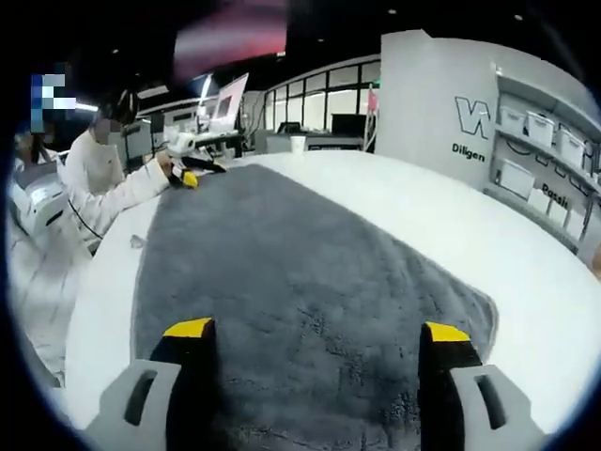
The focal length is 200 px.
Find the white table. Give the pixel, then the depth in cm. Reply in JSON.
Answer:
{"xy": [451, 225], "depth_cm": 31.1}

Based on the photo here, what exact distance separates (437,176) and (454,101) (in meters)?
1.989

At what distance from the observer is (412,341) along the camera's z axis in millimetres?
125

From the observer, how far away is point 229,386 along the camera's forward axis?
0.093 metres

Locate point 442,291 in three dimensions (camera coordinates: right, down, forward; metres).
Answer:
(0.137, 0.060, 0.168)

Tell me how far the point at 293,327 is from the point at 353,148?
288.7 cm

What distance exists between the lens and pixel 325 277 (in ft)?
0.628

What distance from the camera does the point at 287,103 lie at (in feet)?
17.041

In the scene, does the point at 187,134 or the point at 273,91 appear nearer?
the point at 187,134

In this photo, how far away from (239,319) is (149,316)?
0.094 metres

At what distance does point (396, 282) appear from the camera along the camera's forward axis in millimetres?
184

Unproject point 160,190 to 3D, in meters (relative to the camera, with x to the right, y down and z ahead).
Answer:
(-0.424, -0.123, 0.429)

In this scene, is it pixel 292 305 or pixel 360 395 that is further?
pixel 292 305

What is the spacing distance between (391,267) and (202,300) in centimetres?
19.6

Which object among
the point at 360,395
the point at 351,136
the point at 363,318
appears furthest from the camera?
the point at 351,136

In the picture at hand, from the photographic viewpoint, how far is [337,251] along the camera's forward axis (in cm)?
23.0

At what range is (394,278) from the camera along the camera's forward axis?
0.620 ft

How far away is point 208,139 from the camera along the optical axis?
574mm
